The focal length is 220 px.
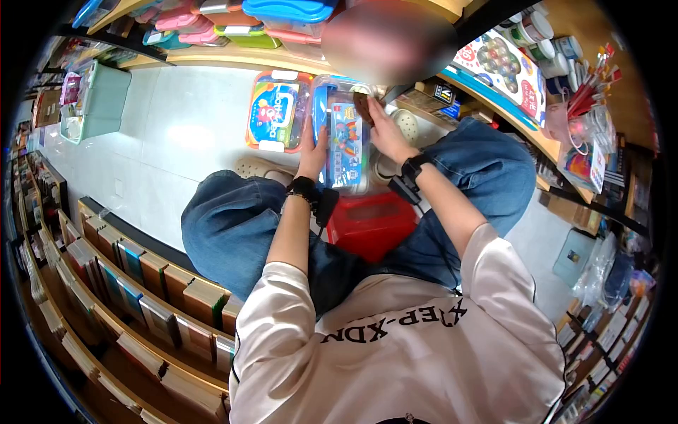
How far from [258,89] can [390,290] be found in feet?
1.973

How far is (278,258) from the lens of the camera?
0.308 metres

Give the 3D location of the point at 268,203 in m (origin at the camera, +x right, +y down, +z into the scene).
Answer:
(-0.125, -0.008, 0.398)

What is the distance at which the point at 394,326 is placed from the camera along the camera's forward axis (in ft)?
0.828

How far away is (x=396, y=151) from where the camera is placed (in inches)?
15.15

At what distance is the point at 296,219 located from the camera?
346 mm

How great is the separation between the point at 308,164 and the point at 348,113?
144 millimetres

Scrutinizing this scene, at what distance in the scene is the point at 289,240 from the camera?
12.74 inches

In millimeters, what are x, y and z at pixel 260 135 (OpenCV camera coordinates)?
(-213, -208, 573)

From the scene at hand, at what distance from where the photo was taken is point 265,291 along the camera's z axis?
26.5 centimetres

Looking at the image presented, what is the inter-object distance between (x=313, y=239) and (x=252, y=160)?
413 millimetres

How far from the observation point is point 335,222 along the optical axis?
601 mm

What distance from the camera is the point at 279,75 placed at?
52.1 centimetres

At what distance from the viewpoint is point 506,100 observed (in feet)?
0.957

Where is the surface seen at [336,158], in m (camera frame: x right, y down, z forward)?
(0.004, -0.105, 0.445)

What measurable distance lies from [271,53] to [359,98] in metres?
0.372
